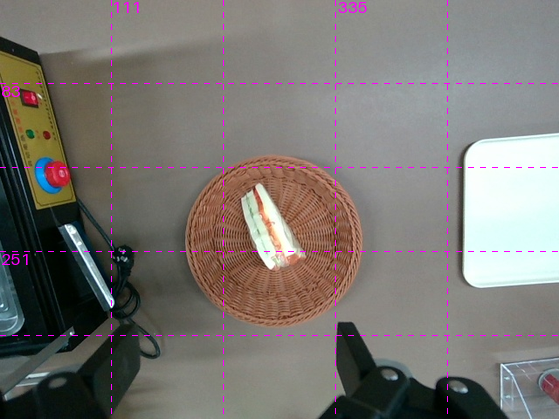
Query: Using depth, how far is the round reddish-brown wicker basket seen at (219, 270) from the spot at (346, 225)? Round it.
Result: 24 cm
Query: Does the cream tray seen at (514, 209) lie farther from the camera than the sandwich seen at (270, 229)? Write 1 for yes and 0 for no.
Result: 1
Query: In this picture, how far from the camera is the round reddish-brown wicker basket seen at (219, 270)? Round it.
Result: 61 cm
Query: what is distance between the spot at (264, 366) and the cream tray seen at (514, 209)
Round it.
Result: 55 cm
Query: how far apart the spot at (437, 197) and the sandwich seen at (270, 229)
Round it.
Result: 31 cm
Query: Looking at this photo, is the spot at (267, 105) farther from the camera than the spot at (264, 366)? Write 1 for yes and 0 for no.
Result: 0
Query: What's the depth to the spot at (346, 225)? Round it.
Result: 57 cm
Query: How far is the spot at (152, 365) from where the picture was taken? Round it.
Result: 67 cm
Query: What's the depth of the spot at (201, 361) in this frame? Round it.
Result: 67 cm
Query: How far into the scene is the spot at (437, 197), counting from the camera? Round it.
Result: 60 cm
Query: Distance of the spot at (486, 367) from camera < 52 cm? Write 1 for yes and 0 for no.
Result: 0
